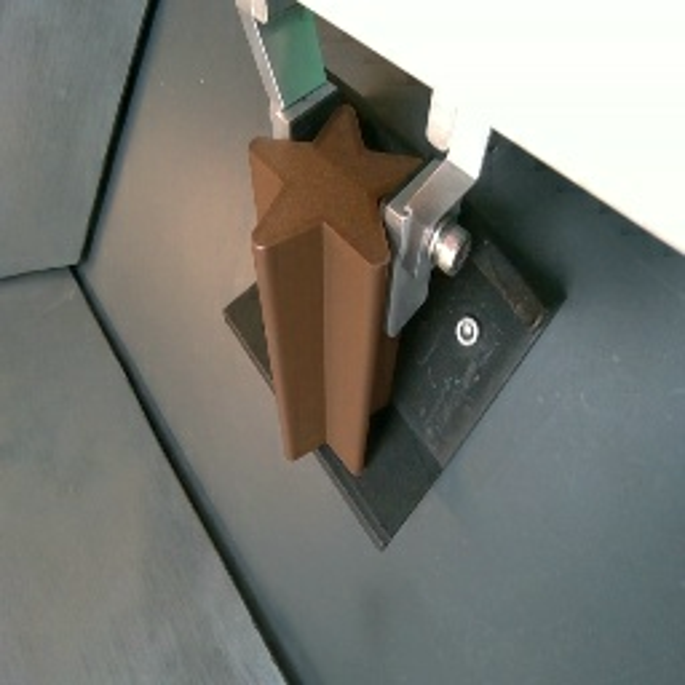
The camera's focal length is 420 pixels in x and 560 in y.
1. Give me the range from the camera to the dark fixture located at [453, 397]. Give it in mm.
The estimated depth of the dark fixture located at [453, 397] from the camera is 189 mm.
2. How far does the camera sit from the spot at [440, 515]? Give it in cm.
From the lens, the spot at [440, 515] is about 20.4 cm away.
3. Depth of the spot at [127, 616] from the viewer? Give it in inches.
From where the picture was taken, the spot at [127, 616] is about 10.4 in away.
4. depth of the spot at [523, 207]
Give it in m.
Relative to the camera, the spot at [523, 207] sits at a depth of 0.175 m.
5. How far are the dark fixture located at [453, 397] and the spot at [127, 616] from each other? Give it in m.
The estimated distance from the spot at [127, 616] to the dark fixture located at [453, 397] is 0.231 m.
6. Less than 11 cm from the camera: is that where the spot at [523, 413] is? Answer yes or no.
no
